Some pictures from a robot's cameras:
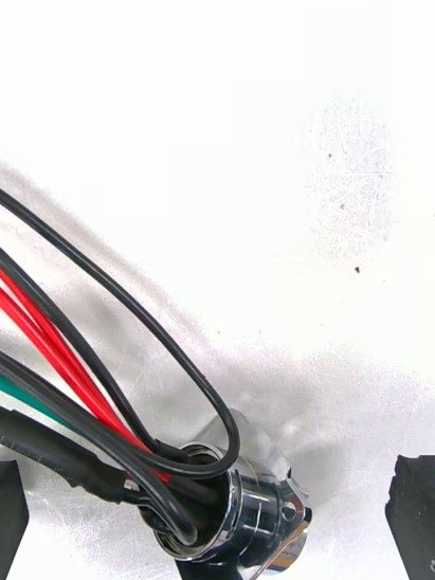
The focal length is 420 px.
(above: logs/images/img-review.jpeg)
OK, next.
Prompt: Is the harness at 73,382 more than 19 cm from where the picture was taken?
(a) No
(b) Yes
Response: (a)

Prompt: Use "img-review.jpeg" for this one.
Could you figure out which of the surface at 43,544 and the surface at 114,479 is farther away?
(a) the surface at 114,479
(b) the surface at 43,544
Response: (b)

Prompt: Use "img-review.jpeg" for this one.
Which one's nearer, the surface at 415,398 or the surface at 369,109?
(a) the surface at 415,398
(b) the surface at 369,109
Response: (b)

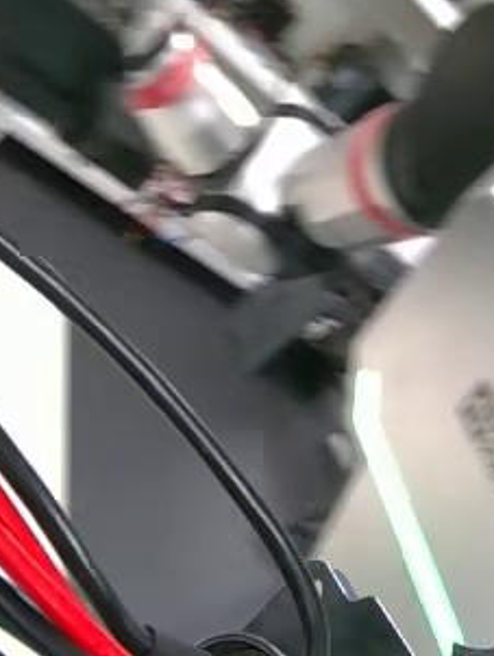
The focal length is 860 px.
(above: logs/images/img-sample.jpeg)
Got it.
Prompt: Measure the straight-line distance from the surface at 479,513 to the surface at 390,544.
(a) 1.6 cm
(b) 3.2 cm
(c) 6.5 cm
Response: (c)

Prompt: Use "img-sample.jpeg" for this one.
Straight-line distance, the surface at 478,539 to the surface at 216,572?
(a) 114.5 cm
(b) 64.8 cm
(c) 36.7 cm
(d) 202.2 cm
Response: (d)

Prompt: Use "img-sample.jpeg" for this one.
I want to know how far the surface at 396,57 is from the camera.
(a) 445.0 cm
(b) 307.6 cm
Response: (b)

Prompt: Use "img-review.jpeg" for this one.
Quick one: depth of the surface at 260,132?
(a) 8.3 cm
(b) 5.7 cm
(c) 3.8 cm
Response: (a)

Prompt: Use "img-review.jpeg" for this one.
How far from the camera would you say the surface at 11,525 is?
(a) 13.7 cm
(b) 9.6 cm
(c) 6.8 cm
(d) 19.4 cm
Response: (b)

